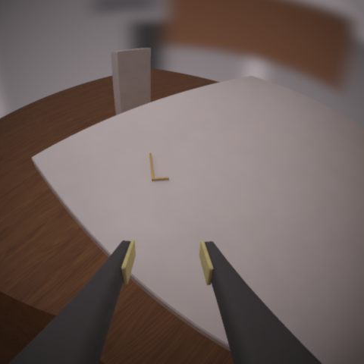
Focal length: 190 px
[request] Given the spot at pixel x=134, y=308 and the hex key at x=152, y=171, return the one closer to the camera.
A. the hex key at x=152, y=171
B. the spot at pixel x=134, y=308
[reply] A
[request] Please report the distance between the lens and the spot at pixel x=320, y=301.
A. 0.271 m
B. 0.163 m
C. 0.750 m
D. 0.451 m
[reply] B
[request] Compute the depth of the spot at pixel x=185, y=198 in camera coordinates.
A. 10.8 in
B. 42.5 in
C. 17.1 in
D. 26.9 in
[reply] A
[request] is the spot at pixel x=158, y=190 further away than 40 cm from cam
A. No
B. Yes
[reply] A
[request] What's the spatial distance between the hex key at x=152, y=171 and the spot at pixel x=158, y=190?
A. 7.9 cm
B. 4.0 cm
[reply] B
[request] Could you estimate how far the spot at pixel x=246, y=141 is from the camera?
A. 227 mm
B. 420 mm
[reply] B
